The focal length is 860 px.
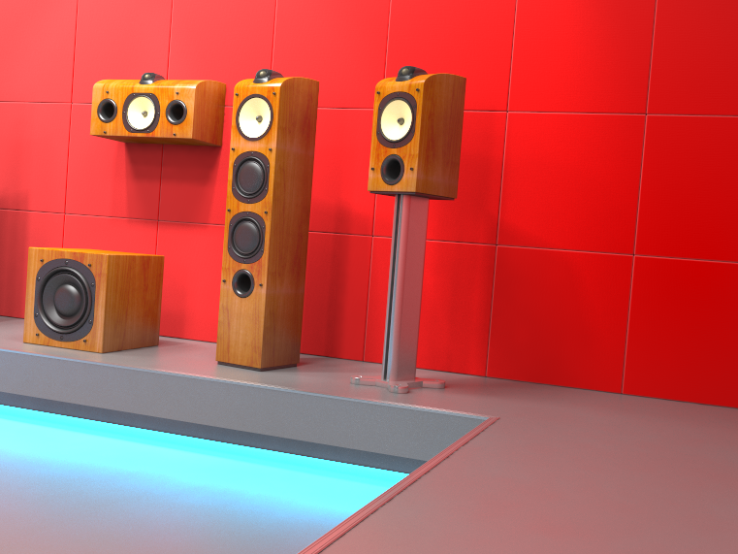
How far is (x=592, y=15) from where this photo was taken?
3.09 meters

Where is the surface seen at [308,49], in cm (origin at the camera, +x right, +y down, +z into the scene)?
(-24, -92, 350)

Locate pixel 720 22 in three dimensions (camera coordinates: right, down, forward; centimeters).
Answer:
(121, -87, 294)

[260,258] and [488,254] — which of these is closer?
[260,258]

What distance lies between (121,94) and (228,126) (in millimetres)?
444

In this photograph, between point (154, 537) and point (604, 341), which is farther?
point (604, 341)

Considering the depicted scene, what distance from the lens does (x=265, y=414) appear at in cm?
269

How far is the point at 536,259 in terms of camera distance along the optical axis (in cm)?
317

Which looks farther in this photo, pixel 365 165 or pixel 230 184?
pixel 365 165

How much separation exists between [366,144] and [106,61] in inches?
51.6

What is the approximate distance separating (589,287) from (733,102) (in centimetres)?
80

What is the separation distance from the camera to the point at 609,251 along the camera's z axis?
3.07 m

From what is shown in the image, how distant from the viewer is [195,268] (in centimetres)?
370

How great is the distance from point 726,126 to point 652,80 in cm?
30

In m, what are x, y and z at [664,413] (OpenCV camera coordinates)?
(0.94, 0.44, 2.72)

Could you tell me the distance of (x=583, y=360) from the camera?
10.2ft

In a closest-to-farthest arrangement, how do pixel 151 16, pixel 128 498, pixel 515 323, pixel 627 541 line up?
pixel 627 541 < pixel 128 498 < pixel 515 323 < pixel 151 16

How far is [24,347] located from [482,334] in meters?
1.68

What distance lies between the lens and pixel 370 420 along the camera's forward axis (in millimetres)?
2564

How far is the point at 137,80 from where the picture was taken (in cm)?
360

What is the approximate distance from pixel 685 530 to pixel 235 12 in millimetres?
2844

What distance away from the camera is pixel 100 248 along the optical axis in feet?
12.7

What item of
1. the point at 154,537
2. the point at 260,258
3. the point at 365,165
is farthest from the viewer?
the point at 365,165
